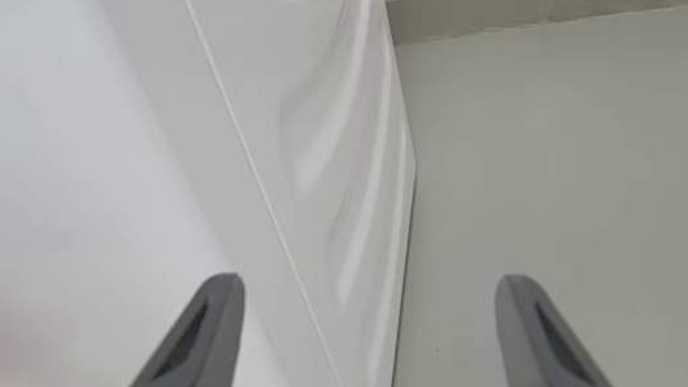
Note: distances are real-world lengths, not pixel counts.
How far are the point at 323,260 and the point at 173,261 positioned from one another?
0.139 meters

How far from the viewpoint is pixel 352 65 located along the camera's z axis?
49.2cm

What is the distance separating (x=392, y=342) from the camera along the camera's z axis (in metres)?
0.561

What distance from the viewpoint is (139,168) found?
224 millimetres

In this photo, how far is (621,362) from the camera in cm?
52.7

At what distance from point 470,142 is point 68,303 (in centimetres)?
62.0

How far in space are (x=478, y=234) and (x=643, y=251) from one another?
164 millimetres

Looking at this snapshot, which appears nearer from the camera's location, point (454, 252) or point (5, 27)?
point (5, 27)

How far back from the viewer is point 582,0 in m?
0.997

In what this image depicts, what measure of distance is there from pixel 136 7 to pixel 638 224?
0.578 meters

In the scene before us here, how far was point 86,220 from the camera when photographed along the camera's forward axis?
0.806 ft

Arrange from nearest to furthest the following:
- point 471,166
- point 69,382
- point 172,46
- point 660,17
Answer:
point 172,46, point 69,382, point 471,166, point 660,17

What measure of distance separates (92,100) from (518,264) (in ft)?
1.680

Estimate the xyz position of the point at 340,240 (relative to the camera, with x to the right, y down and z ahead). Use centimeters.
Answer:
(-0.3, 3.2, 42.0)

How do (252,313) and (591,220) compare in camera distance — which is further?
(591,220)

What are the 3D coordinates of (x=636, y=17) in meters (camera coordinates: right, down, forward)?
(0.442, -0.265, 0.977)

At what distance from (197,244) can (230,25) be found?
0.095 metres

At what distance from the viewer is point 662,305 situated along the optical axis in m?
0.563

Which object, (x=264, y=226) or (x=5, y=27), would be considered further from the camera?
(x=264, y=226)

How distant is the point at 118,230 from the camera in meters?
0.247

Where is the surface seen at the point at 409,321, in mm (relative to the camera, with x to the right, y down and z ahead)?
(63, 125, 611)

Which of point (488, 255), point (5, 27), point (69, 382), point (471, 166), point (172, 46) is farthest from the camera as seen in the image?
point (471, 166)

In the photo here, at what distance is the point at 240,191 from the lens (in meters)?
0.273
